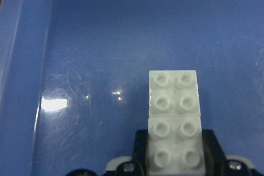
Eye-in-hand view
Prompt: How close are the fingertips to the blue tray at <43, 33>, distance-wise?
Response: About 13.6 cm.

